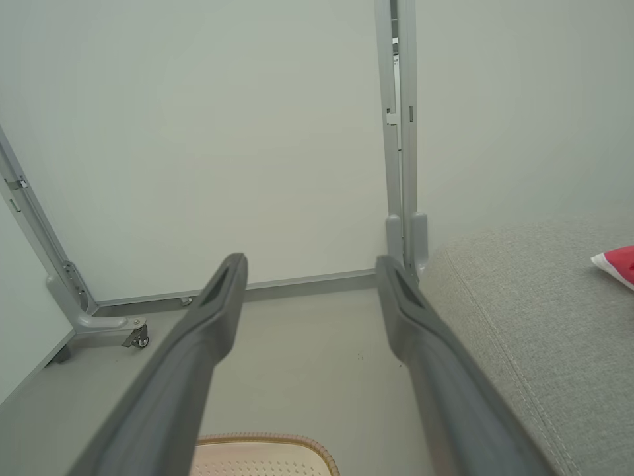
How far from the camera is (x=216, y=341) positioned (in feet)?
0.275

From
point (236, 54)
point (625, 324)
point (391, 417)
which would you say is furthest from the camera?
point (236, 54)

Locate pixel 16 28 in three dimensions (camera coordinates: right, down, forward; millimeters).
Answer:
(-672, -471, 650)

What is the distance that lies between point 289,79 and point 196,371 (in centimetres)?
74.9

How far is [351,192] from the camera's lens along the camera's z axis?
2.709 feet

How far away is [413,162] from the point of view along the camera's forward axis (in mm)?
789

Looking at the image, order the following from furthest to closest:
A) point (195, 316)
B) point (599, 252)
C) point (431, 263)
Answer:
point (431, 263), point (599, 252), point (195, 316)

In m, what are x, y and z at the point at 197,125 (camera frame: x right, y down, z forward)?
(-0.286, -0.269, 0.753)

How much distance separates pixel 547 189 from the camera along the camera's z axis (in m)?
0.811

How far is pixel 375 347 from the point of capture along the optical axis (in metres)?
0.762

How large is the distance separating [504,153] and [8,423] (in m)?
1.345

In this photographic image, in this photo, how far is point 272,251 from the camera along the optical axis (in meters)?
0.898

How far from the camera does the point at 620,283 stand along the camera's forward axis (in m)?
0.321

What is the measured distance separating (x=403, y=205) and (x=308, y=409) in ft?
1.717

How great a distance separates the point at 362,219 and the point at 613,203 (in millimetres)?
620

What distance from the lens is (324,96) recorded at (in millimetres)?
730

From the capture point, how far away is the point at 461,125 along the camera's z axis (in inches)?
29.58

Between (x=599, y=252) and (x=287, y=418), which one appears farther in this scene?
(x=287, y=418)

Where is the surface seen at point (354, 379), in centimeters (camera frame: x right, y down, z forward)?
(7.8, 30.0, 68.9)

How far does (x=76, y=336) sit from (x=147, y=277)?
9.82 inches

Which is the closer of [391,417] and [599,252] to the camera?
[599,252]

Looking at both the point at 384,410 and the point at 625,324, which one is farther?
the point at 384,410

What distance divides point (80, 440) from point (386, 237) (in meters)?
0.843
